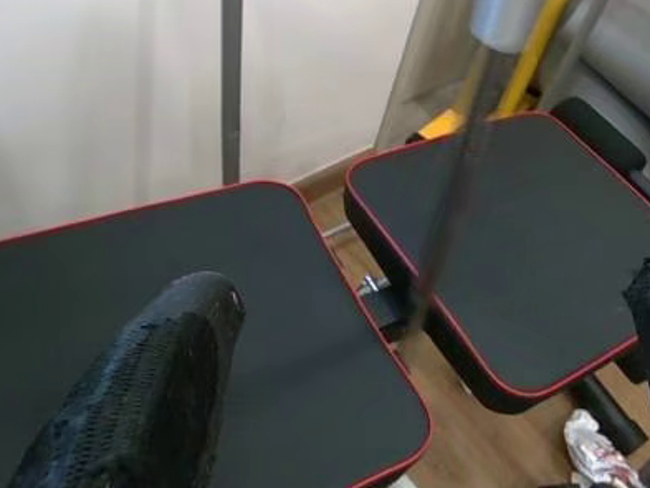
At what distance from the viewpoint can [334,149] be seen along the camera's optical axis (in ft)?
3.970

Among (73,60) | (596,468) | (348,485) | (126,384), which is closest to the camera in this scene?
(126,384)

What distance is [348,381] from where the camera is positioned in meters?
0.503

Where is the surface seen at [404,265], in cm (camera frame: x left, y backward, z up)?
(-6.9, -58.3, -1.8)

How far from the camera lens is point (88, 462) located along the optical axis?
69mm

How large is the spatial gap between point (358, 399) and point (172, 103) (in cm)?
52.0

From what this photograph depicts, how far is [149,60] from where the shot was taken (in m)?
0.799

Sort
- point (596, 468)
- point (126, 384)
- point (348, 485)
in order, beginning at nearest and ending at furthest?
1. point (126, 384)
2. point (348, 485)
3. point (596, 468)

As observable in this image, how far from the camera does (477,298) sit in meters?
0.573

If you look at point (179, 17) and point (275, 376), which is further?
point (179, 17)

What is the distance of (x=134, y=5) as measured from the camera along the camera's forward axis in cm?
73.2

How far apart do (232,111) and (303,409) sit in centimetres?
35.9

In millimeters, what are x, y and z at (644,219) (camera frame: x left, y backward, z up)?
(-345, -696, 25)

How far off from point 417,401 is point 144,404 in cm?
44.7

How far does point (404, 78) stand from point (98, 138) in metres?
0.560

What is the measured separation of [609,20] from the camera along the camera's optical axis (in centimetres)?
111.3

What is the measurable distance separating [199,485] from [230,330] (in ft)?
0.070

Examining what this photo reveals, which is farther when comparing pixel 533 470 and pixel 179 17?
pixel 533 470

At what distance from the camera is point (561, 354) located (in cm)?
55.3

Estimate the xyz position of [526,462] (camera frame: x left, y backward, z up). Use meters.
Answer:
(-0.287, -0.958, -0.310)

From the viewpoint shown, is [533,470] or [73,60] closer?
[73,60]

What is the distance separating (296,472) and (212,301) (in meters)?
0.387

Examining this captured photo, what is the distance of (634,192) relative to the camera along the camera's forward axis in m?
0.715
